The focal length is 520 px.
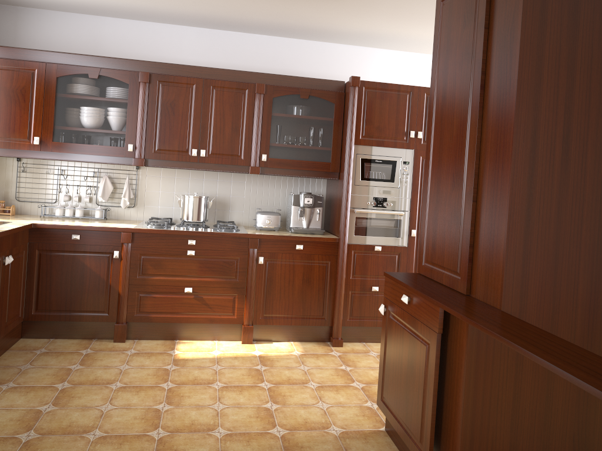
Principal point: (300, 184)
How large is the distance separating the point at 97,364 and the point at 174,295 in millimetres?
719

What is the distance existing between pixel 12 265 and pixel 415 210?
113 inches

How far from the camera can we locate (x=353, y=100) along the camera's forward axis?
153 inches

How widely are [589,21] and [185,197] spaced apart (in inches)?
115

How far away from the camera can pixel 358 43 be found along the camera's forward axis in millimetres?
4493

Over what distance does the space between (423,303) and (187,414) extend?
1.37 m

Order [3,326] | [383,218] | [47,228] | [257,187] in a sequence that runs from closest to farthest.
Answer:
[3,326] < [47,228] < [383,218] < [257,187]

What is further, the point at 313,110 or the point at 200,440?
the point at 313,110

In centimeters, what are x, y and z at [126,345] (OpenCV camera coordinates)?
(-121, 112, 361)

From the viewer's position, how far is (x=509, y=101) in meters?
1.95

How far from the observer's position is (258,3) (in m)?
3.63

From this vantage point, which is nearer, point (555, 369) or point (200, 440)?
point (555, 369)

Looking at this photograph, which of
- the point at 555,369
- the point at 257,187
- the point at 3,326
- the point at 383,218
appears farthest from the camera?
the point at 257,187

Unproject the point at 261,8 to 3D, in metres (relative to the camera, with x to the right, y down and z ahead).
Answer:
(-0.29, -1.26, 3.74)

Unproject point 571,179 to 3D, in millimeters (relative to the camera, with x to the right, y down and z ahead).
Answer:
(1014, -15, 1951)

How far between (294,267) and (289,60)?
70.0 inches

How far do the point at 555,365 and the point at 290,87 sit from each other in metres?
3.03

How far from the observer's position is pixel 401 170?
4057 mm

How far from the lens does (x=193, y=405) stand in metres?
2.74

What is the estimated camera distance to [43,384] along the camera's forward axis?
2.87m

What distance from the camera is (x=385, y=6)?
3.52 meters

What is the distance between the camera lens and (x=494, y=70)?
207 centimetres

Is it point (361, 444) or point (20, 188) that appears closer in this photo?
point (361, 444)
